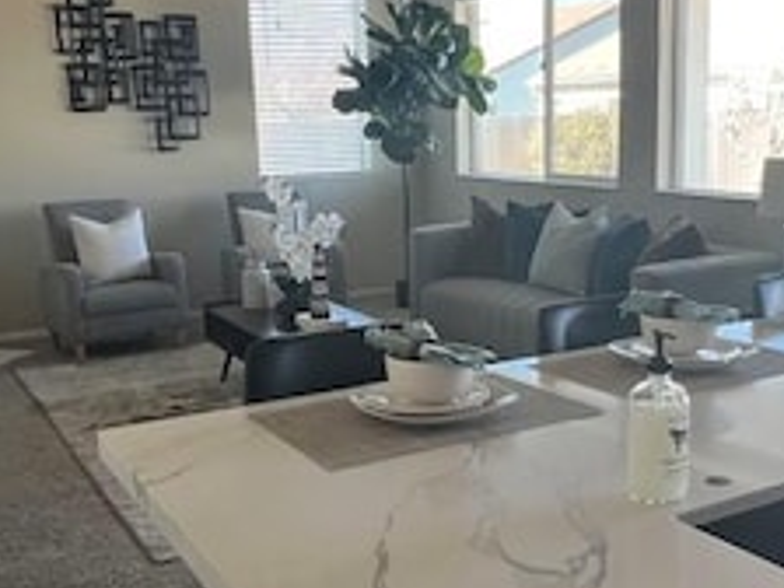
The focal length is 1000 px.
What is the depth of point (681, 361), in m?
1.75
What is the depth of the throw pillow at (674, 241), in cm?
456.2
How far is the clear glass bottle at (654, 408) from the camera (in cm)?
113.9
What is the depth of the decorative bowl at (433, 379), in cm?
143.7
